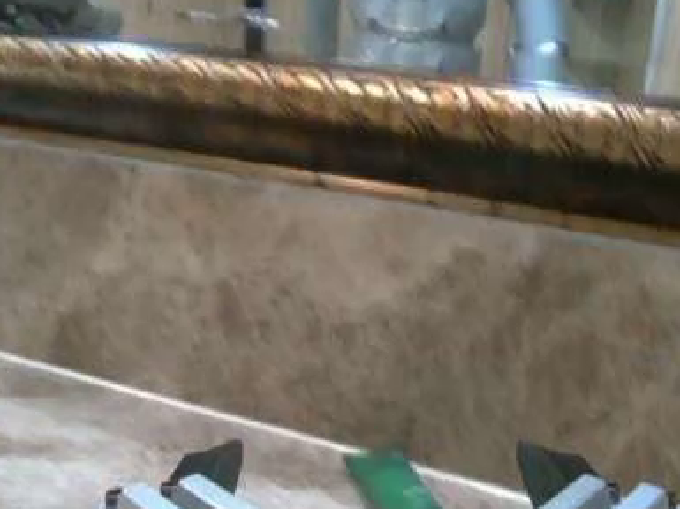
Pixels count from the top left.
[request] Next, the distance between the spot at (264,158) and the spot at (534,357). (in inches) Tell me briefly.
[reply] It's about 6.9 inches.
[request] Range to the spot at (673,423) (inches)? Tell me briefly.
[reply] Roughly 12.1 inches from the viewpoint.
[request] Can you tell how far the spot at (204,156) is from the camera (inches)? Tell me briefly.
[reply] I'd say 14.1 inches.
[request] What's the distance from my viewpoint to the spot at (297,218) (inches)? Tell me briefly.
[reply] Somewhere near 13.3 inches.
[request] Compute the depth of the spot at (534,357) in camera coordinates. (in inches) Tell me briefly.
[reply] I'd estimate 12.6 inches.
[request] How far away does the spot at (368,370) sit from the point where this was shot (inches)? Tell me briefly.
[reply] I'd estimate 13.1 inches.
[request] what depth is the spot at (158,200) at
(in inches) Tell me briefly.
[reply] Somewhere near 14.5 inches.
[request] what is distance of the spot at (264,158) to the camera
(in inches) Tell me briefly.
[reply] Depth: 13.4 inches.
